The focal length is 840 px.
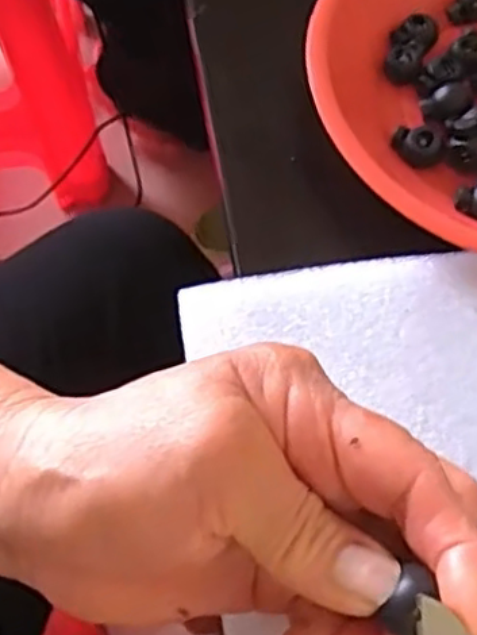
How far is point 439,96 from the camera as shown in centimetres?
35.0

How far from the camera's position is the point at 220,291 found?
0.313 metres

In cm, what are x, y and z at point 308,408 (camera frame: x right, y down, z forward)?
(1.9, 2.4, 22.3)

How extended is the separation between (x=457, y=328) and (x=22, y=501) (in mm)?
164

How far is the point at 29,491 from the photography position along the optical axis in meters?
0.223

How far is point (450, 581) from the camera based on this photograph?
206 mm

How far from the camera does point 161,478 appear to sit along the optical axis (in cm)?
20.8

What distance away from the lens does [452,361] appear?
11.77 inches

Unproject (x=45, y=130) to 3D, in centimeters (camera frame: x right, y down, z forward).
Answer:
(-24.3, -23.9, 106.6)

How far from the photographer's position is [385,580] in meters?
0.214

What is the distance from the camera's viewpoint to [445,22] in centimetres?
38.9

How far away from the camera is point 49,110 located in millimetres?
1047

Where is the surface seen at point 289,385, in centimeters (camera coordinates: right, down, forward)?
(1.4, 1.8, 22.6)

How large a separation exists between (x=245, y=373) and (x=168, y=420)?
0.024 meters

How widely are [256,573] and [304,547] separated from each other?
3.8 cm

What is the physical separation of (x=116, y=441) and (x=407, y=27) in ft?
0.819

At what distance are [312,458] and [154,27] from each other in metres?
0.744
